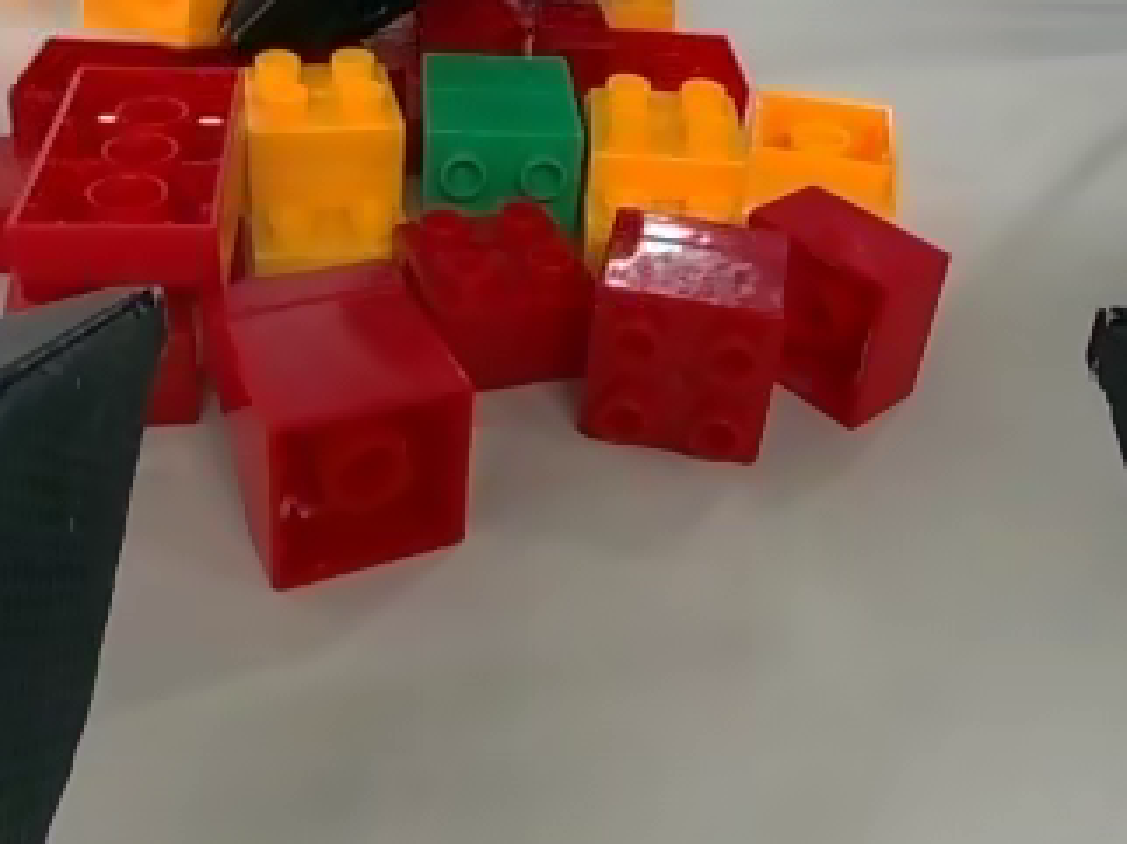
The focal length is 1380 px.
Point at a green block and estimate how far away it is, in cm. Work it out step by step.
Position in the image: (505, 131)
Opposite edges: (425, 145), (582, 145)
Apparent size = 582 − 425 = 157 px
Real size ≈ 2.9 cm
Depth = focal length × real size / apparent size = 1380 × 2.9 / 157 = 25.5 cm
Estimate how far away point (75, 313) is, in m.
0.09
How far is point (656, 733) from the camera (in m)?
0.18
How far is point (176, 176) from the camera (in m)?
0.21
